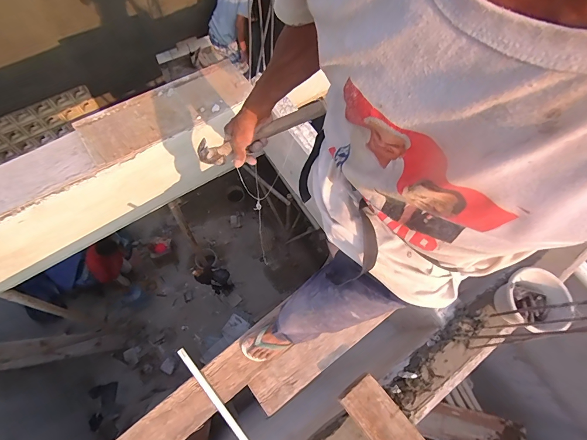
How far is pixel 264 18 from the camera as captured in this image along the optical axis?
1.50 m

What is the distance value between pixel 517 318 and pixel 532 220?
1204 millimetres

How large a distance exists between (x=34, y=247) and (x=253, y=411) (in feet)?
5.71

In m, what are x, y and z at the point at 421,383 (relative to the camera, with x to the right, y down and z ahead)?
(0.486, 0.620, 1.278)

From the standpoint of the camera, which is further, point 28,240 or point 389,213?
point 28,240

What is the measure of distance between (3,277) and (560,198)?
2.38 m

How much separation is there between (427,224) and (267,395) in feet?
3.68

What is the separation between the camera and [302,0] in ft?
1.18

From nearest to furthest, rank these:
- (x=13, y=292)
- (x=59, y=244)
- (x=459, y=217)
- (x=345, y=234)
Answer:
1. (x=459, y=217)
2. (x=345, y=234)
3. (x=59, y=244)
4. (x=13, y=292)

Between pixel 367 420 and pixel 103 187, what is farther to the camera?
pixel 103 187

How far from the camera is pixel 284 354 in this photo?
1279 millimetres

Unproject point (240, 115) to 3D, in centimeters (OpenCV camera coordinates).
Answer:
(-10.4, -20.4, 65.8)

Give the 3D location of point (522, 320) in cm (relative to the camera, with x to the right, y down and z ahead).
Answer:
(80.0, 35.2, 117.4)

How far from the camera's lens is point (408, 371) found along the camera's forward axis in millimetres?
1316

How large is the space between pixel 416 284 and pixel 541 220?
0.947ft

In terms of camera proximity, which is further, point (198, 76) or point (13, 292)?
point (13, 292)

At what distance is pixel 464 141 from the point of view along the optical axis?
0.24 meters

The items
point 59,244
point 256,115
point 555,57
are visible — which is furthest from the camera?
point 59,244

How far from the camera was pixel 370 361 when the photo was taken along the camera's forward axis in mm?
2246

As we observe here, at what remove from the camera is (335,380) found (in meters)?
2.23

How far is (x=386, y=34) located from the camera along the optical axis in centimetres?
22.4

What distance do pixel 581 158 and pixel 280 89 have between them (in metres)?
0.48

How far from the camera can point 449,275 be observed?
48.2 centimetres
